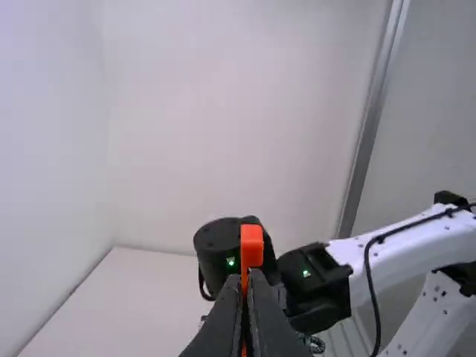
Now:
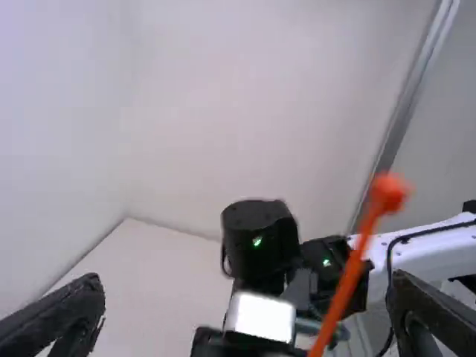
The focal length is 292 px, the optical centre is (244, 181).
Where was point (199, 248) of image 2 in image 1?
[190, 267]
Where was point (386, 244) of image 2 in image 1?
[363, 246]
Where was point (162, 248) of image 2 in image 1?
[152, 273]
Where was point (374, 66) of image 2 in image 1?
[339, 68]
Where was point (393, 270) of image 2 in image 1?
[372, 272]
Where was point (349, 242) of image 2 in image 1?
[327, 248]
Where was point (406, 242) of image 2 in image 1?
[382, 242]
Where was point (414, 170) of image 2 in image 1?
[392, 164]
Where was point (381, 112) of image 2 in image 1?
[352, 111]
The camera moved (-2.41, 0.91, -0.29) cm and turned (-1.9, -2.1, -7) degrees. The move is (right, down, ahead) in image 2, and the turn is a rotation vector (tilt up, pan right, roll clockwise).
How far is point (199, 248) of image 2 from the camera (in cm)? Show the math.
In image 1: (190, 267)
Lens distortion: small
Corrected for the turn = (190, 267) rotated by (1.9, 2.1, 7) degrees = (192, 250)
Disparity in x = 192 - 199 = -7 px, too small to triangulate
Depth by eye: about 99.1 cm
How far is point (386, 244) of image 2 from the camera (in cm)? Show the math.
In image 1: (363, 246)
Lens distortion: small
Corrected for the turn = (363, 246) rotated by (1.9, 2.1, 7) degrees = (366, 252)
Disparity in x = 366 - 386 = -20 px
Pixels from centre = 366 - 244 = 122 px
Depth = (focal length * move right - pixels from centre * move ahead) / disparity = (292 * (-2.41) - 122 * (-0.29)) / (-20) = (-703.72 - (-35.38)) / (-20) = -668.34 / (-20) = 33.4 cm
